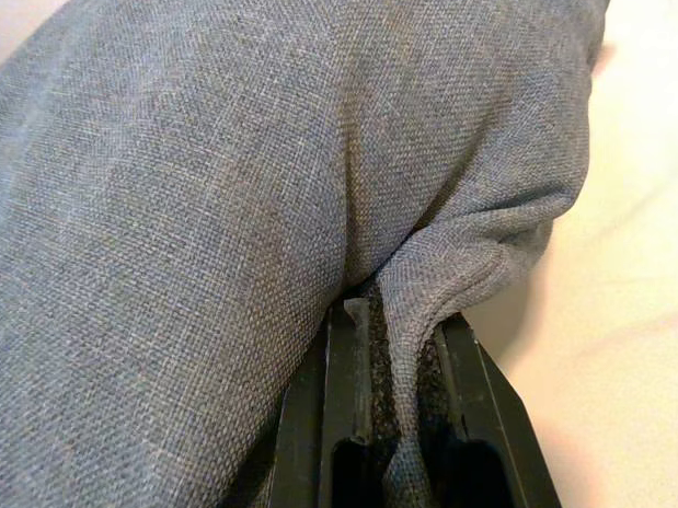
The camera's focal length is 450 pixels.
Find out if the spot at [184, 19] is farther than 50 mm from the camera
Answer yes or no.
Yes

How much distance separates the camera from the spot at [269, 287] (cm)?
Roughly 7.4 cm

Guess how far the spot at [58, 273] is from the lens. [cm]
Roughly 7.3 cm

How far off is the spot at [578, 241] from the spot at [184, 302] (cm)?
Roughly 22.7 cm

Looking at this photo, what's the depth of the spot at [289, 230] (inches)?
Roughly 3.0 in

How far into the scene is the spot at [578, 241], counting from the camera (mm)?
Roughly 236 mm

